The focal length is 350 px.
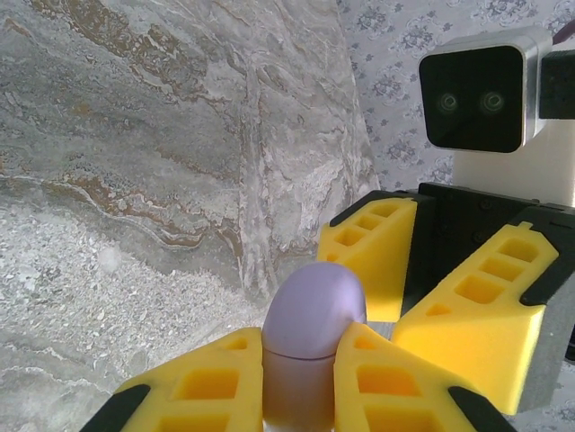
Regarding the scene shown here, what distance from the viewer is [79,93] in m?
0.173

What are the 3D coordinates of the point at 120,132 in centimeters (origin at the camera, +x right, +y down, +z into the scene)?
(-8.9, -4.5, 18.9)

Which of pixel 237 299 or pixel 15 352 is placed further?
pixel 237 299

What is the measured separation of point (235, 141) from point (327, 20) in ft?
1.077

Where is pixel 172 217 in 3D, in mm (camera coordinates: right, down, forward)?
(-68, 1, 212)

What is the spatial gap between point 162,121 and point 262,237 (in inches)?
4.68

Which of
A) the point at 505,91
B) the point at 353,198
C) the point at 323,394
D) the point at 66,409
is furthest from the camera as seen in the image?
the point at 353,198

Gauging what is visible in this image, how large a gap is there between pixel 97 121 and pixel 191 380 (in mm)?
158

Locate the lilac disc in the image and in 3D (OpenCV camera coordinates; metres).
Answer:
(314, 306), at (0.007, 0.020, 0.079)

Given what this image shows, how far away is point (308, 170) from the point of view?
376 millimetres

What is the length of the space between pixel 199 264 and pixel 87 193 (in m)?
0.081

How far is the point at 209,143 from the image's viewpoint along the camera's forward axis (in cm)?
24.9

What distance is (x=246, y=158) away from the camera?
0.284 m

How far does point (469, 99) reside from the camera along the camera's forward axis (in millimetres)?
130

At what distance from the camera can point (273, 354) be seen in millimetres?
77

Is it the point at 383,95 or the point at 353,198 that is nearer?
the point at 353,198

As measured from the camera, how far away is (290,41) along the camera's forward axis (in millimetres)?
385

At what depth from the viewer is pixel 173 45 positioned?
0.762 ft
